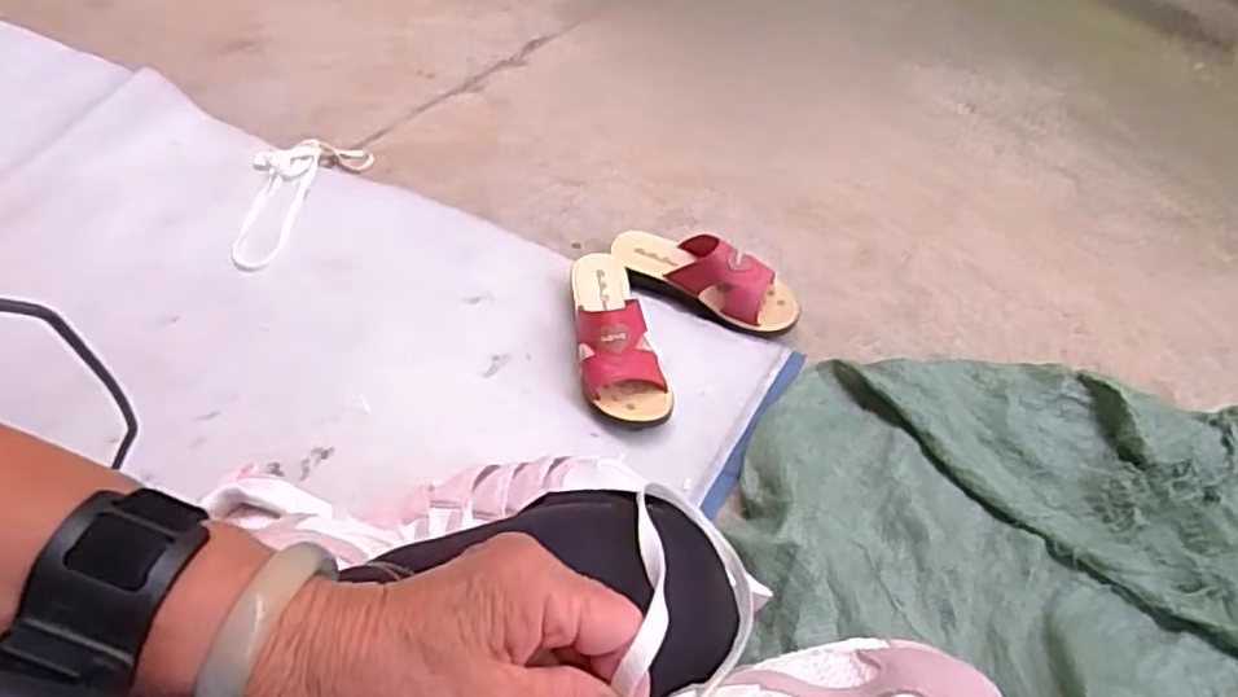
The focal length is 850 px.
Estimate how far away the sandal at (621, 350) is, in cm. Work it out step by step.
Opposite edges: (581, 257), (643, 425)
True span: about 19.6 cm
Span in pixels = sqrt((643 - 581)^2 + (425 - 257)^2) = 179 px
Distance from the camera = focal length * true span / span in pixels = 850 * 19.6 / 179 = 93.1 cm
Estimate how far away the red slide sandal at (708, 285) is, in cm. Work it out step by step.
Opposite edges: (619, 234), (798, 319)
True span: about 23.0 cm
Span in pixels = sqrt((798 - 619)^2 + (319 - 234)^2) = 198 px
Distance from the camera = focal length * true span / span in pixels = 850 * 23.0 / 198 = 98.7 cm
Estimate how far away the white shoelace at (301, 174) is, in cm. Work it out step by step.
Opposite edges: (239, 270), (364, 150)
True span: about 22.8 cm
Span in pixels = sqrt((364 - 239)^2 + (270 - 150)^2) = 173 px
Distance from the camera = focal length * true span / span in pixels = 850 * 22.8 / 173 = 112.0 cm
